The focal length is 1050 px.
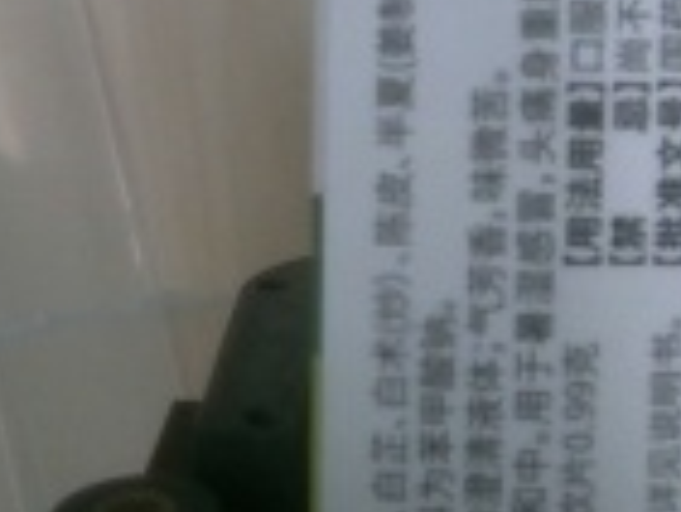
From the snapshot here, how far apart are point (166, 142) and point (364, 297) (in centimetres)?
14.3

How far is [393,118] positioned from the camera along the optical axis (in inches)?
2.60

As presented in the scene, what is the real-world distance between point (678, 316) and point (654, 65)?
0.016 metres

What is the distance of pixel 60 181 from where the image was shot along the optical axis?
0.667ft

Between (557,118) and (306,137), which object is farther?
(306,137)

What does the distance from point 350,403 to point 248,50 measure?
0.146 meters

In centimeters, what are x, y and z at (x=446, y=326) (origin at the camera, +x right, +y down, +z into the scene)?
(0.7, 0.4, 6.6)

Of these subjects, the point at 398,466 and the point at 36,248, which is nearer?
the point at 398,466

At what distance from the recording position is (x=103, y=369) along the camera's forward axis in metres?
0.203

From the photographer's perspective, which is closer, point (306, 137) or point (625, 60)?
point (625, 60)

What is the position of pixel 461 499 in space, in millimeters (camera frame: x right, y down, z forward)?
(8, 16, 67)

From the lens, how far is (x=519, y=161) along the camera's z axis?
0.066 metres

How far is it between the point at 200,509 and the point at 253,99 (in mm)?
137

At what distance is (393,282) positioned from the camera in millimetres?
66

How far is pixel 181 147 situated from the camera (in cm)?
20.3

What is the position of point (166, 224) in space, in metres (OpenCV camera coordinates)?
(-0.033, -0.006, 0.203)

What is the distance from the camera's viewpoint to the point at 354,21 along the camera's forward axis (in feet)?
0.217

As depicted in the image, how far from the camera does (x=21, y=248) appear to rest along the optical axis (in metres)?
0.203

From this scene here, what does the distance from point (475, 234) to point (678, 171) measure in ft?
0.044

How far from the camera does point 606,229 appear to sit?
6.6cm

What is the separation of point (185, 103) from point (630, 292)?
14.9cm
